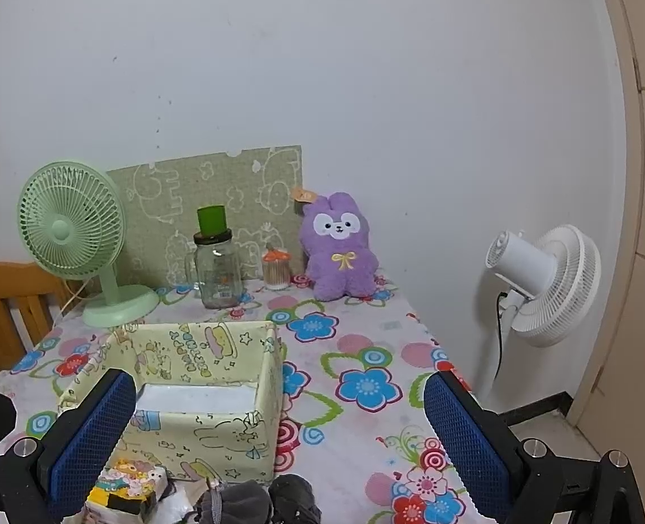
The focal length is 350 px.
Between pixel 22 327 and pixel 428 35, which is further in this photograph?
pixel 22 327

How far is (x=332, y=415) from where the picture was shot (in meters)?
0.363

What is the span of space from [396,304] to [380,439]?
320mm

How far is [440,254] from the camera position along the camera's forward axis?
2.690 feet

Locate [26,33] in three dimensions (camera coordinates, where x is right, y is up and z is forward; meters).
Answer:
(-0.696, 0.586, 0.471)

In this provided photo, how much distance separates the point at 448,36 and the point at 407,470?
2.754 ft

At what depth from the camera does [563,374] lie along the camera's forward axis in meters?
1.083

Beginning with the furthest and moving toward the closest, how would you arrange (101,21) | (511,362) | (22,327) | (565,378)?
(565,378) → (511,362) → (22,327) → (101,21)

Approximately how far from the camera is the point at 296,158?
0.704 metres

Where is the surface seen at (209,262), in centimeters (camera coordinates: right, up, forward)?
(-20.2, -0.1, 60.2)

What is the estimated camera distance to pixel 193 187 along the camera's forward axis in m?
0.690

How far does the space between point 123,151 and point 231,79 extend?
279mm

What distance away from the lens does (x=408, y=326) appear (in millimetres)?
543

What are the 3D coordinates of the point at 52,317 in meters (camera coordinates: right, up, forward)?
(-0.716, -0.146, 0.718)

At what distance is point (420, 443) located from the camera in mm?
313

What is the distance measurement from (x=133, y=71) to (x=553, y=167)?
1076mm

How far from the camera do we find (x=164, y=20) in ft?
1.818

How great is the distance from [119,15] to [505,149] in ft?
3.156

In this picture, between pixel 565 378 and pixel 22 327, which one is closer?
pixel 22 327

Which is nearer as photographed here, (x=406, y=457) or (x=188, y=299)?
(x=406, y=457)

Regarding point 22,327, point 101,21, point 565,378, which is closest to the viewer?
point 101,21

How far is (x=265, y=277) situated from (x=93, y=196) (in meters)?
0.370

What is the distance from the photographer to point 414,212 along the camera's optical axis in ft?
2.552
